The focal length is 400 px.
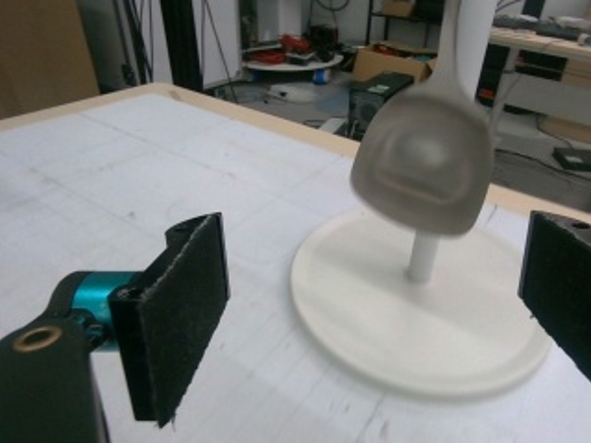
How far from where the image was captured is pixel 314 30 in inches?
125.40

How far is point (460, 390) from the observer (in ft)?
0.770

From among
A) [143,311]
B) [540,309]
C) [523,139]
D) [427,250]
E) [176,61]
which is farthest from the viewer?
[523,139]

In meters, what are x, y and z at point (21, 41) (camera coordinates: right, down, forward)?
(-1.085, -0.718, 1.692)

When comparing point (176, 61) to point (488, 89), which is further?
point (488, 89)

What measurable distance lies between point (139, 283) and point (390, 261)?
11.19 inches

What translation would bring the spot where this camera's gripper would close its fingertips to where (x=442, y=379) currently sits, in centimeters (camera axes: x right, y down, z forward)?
(7.2, 9.2, 13.0)

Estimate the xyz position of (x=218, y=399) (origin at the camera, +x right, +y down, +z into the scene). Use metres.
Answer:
(-0.046, 0.108, 0.247)

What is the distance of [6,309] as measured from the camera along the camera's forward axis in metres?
0.310

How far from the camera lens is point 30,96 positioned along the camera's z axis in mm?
1790

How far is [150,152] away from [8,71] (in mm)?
1604

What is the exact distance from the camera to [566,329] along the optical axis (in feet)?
0.261

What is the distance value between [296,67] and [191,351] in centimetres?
303.3

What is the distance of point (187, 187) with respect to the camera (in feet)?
1.485

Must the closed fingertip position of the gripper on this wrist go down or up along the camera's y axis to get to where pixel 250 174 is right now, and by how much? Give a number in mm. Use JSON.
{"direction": "up", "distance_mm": 62}

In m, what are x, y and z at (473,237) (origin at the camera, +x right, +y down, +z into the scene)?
(0.166, 0.015, 0.360)

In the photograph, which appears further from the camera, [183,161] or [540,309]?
[183,161]

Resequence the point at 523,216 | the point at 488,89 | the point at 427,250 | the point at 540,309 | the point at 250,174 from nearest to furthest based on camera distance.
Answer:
the point at 540,309 → the point at 427,250 → the point at 523,216 → the point at 250,174 → the point at 488,89

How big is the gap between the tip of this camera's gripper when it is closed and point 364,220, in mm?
276

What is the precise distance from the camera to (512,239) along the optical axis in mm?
375

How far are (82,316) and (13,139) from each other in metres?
0.591

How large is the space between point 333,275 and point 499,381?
137 millimetres

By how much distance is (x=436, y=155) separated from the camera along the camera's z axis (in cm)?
21.7

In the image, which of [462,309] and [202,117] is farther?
[202,117]

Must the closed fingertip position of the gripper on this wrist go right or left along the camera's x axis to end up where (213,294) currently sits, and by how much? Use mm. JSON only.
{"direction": "left", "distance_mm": 38}

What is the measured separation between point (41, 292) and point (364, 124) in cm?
161.5

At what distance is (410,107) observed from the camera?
0.224 metres
